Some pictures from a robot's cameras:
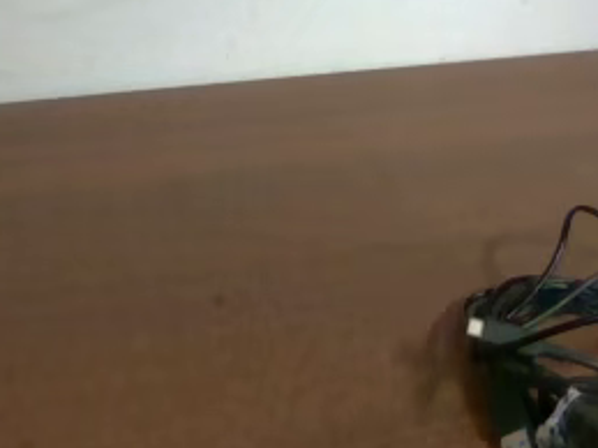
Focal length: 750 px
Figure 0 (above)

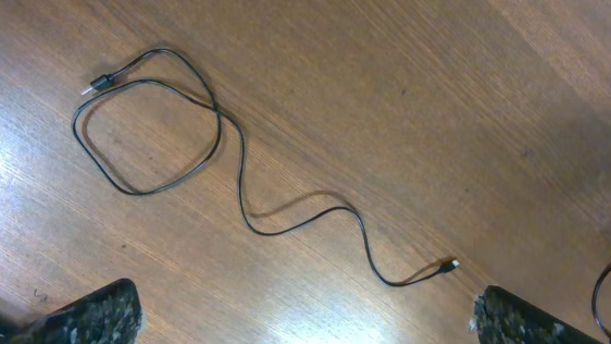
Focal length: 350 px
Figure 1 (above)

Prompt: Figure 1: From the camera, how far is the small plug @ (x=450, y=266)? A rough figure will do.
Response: 42 centimetres

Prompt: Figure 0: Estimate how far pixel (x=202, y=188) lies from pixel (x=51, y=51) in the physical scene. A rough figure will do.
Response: 20 centimetres

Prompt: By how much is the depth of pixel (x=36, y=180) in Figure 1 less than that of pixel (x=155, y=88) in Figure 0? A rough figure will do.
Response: 26 centimetres

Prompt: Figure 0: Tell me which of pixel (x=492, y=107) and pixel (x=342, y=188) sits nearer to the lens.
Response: Pixel (x=342, y=188)

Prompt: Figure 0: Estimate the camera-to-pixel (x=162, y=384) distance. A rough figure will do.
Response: 34 centimetres

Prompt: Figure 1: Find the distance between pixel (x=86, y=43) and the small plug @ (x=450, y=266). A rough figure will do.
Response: 46 centimetres

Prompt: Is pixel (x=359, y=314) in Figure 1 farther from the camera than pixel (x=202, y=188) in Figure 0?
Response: No

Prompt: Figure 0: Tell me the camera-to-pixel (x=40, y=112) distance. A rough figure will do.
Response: 58 centimetres

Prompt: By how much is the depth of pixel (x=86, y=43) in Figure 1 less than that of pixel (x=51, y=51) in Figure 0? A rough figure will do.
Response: 23 centimetres

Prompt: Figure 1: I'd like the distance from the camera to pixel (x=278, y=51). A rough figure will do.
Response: 37 centimetres

